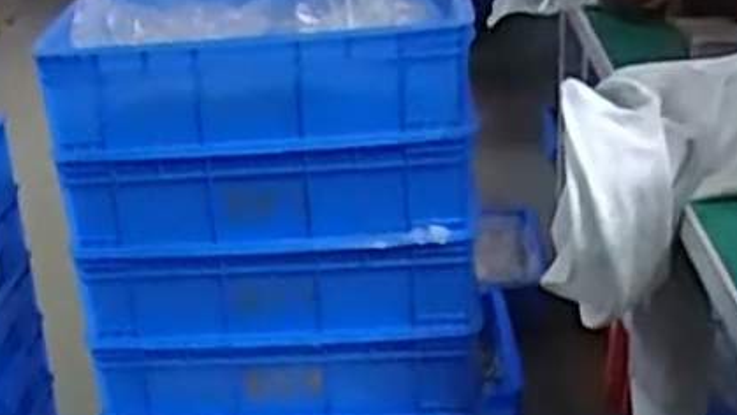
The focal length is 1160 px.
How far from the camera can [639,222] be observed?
0.591m

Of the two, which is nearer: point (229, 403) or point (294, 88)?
point (294, 88)

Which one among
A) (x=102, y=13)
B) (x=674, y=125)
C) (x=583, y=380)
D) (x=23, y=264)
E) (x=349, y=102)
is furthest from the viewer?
(x=583, y=380)

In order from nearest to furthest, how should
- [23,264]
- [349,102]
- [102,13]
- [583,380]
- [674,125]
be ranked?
1. [674,125]
2. [349,102]
3. [102,13]
4. [23,264]
5. [583,380]

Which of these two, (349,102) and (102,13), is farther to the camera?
(102,13)

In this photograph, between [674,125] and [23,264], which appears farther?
[23,264]

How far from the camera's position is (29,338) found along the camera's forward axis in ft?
5.251

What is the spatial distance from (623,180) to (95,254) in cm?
66.0

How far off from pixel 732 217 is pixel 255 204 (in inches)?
22.51

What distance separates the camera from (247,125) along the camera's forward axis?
1061 mm

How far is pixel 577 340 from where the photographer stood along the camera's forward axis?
175.9 cm

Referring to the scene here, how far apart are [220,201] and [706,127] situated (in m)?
0.582

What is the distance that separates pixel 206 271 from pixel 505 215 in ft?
3.227

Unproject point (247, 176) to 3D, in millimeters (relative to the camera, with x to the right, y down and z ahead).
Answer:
(-113, -29, 1076)

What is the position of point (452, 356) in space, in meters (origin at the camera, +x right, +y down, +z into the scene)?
(0.082, 0.146, 1.156)

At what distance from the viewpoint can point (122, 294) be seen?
3.724 feet

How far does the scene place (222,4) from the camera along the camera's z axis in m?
1.232

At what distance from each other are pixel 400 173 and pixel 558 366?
0.799 metres

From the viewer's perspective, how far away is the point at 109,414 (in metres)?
1.185

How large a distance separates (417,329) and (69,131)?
386mm

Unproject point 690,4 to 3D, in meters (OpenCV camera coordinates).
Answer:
(0.225, -0.143, 0.848)

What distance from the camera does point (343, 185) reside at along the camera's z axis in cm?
108.5

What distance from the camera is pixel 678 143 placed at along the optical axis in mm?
591
